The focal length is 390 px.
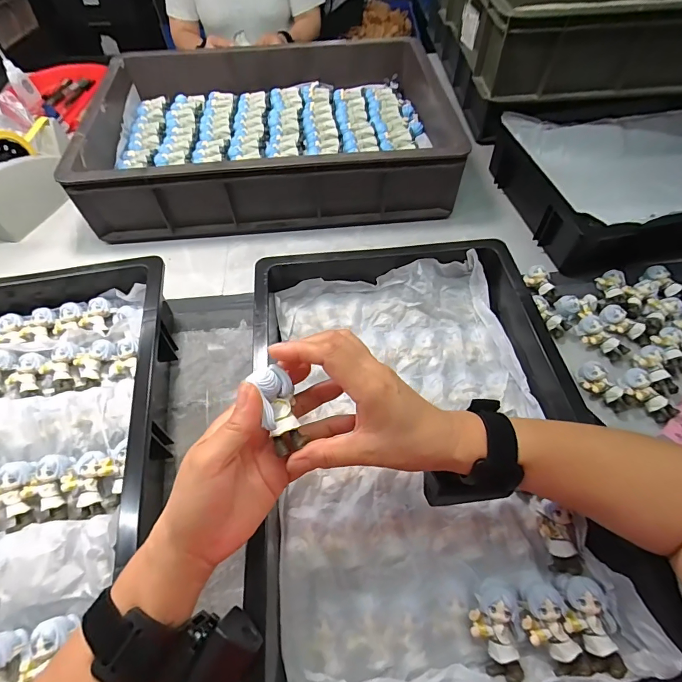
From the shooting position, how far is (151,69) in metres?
0.688

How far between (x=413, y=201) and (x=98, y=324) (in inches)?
17.88

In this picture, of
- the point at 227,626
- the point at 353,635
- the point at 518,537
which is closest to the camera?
the point at 227,626

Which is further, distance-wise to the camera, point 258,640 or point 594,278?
point 594,278

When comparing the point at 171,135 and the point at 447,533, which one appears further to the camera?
the point at 171,135

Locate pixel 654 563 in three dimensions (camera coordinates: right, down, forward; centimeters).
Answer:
(21.8, 15.4, 27.2)

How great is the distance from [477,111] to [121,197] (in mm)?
604

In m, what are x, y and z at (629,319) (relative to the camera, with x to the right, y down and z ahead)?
(0.335, -0.025, 0.454)

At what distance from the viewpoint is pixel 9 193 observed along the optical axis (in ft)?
1.801

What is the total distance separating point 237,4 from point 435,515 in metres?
1.162

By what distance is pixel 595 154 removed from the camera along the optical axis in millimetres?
609

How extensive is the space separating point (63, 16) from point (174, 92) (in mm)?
1355

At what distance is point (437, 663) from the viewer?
30.3 cm

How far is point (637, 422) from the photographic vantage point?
40.5 cm

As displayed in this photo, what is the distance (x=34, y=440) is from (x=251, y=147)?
50.7cm

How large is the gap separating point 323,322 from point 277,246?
17.5cm

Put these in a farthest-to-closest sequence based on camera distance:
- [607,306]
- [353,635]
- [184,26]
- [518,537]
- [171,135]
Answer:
1. [184,26]
2. [171,135]
3. [607,306]
4. [518,537]
5. [353,635]

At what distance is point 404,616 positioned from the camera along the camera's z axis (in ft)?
1.030

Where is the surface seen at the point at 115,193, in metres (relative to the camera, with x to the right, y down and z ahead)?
(-0.302, -0.197, 0.524)

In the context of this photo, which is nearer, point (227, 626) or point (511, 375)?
point (227, 626)

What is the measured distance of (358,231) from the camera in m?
0.611

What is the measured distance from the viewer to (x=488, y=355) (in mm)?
450

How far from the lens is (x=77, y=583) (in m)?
0.312
